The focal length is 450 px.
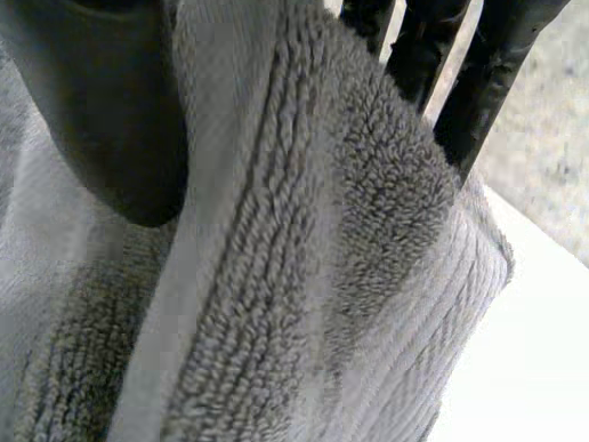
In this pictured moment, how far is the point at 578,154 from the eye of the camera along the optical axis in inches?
20.95

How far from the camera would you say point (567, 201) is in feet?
1.80

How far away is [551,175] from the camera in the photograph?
21.74 inches

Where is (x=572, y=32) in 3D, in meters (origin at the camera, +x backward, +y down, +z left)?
(-0.508, -0.221, -0.326)

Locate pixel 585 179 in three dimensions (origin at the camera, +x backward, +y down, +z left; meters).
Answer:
(-0.534, -0.050, -0.352)

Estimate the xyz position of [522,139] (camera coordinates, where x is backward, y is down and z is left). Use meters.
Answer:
(-0.563, -0.104, -0.291)

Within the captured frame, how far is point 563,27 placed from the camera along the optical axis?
0.51 meters

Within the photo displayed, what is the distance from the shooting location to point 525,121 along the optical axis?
55.6 cm

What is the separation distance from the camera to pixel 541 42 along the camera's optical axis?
0.53 m

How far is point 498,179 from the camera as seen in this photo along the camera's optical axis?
58.8cm

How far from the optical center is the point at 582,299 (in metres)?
0.48

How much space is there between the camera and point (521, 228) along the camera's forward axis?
545mm
